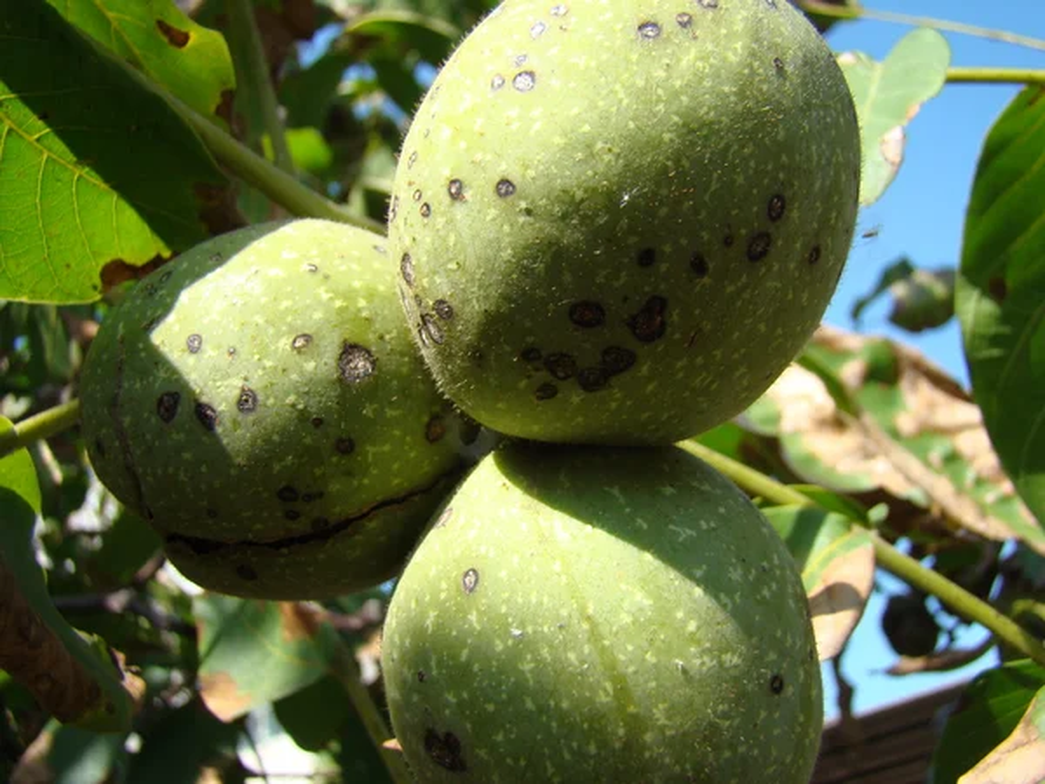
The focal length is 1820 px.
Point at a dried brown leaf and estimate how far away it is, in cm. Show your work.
Location: (842, 600)
Edge pixels: (821, 661), (868, 542)
Size in pixels = sqrt((868 - 821)^2 + (661 - 542)^2) = 128 px
Real size: about 1.6 cm
Depth = focal length * real size / size in pixels = 1820 * 1.6 / 128 = 22.8 cm
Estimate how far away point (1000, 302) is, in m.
0.256
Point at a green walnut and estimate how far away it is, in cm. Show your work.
Location: (272, 412)
Edge pixels: (178, 258), (377, 582)
Size in pixels = sqrt((377 - 178)^2 + (582 - 258)^2) = 380 px
Real size: about 4.2 cm
Depth = focal length * real size / size in pixels = 1820 * 4.2 / 380 = 20.1 cm
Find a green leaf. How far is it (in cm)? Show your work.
Location: (892, 100)
Edge pixels: (861, 202), (916, 30)
Size in pixels = sqrt((916 - 861)^2 + (202 - 30)^2) = 181 px
Real size: about 2.5 cm
Depth = focal length * real size / size in pixels = 1820 * 2.5 / 181 = 25.1 cm
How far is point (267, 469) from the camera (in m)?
0.198
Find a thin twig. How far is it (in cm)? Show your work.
Location: (267, 173)
Edge pixels: (154, 87), (382, 234)
Size in pixels = sqrt((382 - 154)^2 + (234 - 87)^2) = 271 px
Real size: about 3.5 cm
Depth = focal length * real size / size in pixels = 1820 * 3.5 / 271 = 23.5 cm
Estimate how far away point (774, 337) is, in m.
0.190
